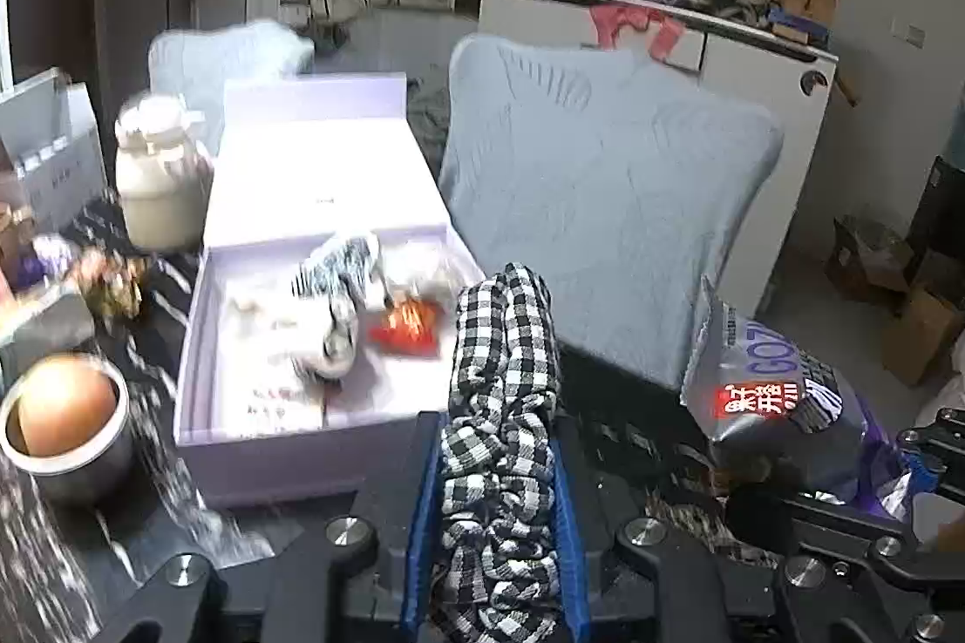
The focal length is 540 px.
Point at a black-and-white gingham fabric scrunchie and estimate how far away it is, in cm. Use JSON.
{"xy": [499, 571], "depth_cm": 9.2}
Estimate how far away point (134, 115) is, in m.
0.425
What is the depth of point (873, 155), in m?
2.015
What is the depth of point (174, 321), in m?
0.416
